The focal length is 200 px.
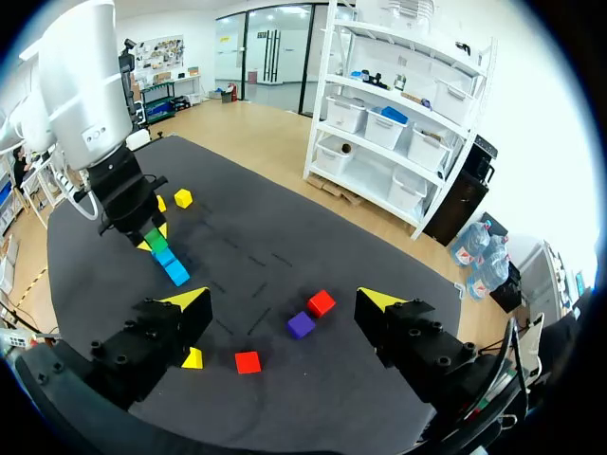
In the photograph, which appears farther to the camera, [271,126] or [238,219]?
[271,126]

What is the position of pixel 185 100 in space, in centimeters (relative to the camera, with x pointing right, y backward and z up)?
(-189.7, -277.0, 216.5)

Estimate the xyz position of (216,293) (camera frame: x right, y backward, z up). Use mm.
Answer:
(-125, -307, -122)

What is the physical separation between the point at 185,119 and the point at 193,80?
3.438ft

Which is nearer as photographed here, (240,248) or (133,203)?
(133,203)

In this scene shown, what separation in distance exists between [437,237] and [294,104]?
2.978 m

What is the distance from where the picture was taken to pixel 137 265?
0.310m

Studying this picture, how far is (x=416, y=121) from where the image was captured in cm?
125.3

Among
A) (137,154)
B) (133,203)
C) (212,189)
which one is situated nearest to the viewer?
(133,203)

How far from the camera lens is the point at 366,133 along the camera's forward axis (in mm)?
1252

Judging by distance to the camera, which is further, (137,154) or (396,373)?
(137,154)

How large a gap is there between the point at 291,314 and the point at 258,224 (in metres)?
0.204

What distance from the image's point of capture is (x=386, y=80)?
122.2cm

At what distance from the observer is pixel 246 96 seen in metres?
3.418

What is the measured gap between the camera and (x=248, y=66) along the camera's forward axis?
2.911 metres

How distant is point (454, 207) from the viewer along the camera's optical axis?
1.172m

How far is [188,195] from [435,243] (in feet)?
5.884

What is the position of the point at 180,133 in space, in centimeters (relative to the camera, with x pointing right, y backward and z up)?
(-150.1, -224.9, 119.9)

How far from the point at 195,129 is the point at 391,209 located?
8.437ft

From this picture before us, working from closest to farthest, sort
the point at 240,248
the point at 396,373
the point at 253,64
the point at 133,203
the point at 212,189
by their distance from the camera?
the point at 133,203, the point at 396,373, the point at 240,248, the point at 212,189, the point at 253,64

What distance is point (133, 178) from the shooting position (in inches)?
7.33

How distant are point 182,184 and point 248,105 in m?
3.398

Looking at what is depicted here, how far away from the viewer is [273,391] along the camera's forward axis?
0.678 ft
